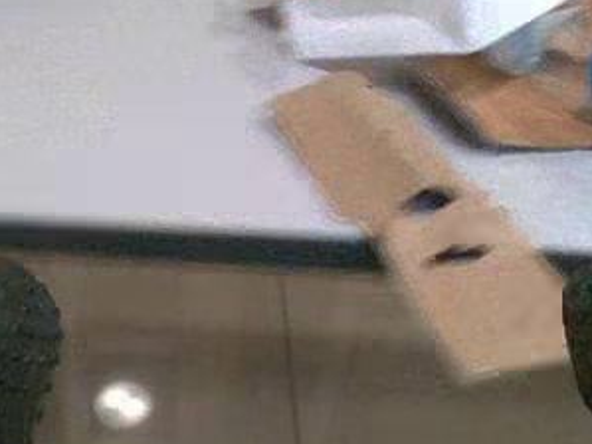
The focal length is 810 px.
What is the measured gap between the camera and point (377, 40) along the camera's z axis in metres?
0.36

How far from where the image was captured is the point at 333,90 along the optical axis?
0.34 metres

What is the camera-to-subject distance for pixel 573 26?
401 mm

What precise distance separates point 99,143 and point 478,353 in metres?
0.16

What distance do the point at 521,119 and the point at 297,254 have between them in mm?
140

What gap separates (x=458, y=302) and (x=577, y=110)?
0.16 m

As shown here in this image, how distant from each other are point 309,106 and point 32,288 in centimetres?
25.3

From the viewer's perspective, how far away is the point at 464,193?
29.6cm

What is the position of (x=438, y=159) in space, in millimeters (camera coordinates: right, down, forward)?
(54, -23, 311)

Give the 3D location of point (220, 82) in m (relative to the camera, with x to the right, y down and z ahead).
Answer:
(-0.034, -0.062, 0.363)

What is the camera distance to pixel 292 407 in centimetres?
106.3

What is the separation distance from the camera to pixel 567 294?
103mm

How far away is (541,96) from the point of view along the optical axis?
0.38 meters

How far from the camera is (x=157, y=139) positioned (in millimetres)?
316

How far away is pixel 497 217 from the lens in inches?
11.30

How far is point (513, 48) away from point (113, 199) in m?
0.21

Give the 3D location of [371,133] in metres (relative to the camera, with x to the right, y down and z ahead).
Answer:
(0.029, -0.034, 0.318)
